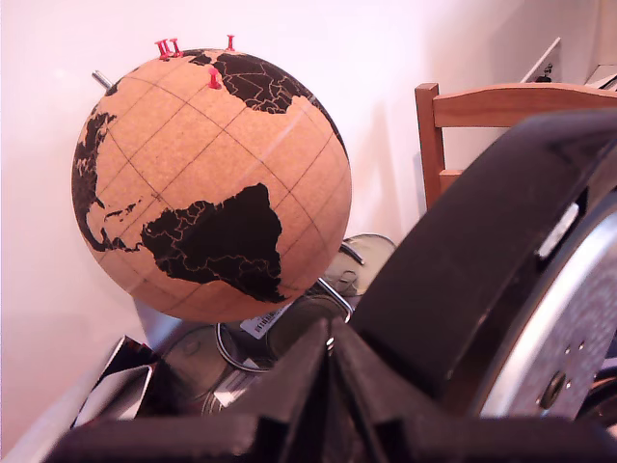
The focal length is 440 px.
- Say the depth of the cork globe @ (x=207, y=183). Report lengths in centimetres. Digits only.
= 30.2
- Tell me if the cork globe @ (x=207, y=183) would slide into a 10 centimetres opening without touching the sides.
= No
